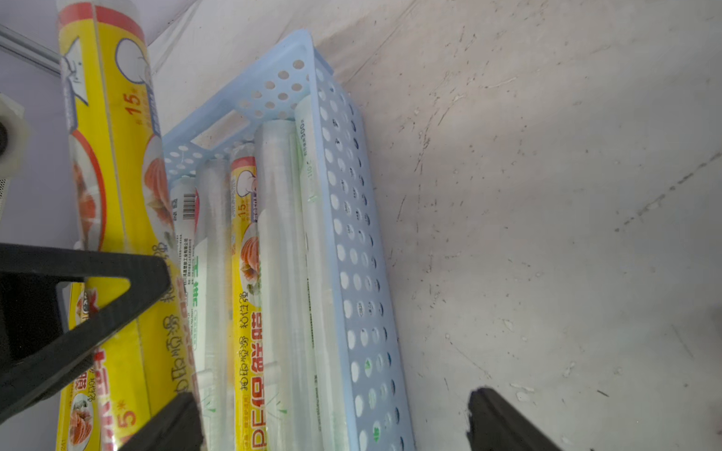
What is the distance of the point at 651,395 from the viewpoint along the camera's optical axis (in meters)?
0.160

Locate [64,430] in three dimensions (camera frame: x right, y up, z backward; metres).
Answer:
(-0.409, -0.264, -0.390)

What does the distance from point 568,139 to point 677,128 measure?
0.044 meters

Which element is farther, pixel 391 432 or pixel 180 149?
pixel 180 149

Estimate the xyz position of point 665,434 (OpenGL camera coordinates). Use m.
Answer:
(0.138, -0.089, -0.156)

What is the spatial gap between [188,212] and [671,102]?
36.9 centimetres

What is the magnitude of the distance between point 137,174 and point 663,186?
10.66 inches

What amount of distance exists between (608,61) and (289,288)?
237 mm

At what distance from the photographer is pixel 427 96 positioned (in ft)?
0.813

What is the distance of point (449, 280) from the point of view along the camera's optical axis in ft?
0.703

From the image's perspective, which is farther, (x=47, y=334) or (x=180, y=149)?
(x=180, y=149)

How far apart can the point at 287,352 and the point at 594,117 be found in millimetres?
233

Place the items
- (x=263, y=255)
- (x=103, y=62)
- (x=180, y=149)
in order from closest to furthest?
(x=103, y=62), (x=263, y=255), (x=180, y=149)

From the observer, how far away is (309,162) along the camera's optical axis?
0.232m

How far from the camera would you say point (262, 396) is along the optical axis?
0.755ft

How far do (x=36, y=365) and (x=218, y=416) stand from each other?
0.165 m

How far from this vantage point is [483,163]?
0.218m

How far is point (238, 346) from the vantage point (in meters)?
0.245

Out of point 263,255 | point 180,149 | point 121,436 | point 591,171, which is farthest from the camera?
point 180,149

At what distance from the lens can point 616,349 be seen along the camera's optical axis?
169 millimetres

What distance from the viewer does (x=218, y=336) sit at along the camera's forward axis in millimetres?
259

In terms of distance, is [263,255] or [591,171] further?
[263,255]

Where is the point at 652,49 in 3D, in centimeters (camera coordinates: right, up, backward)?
(15.6, 8.9, -18.6)
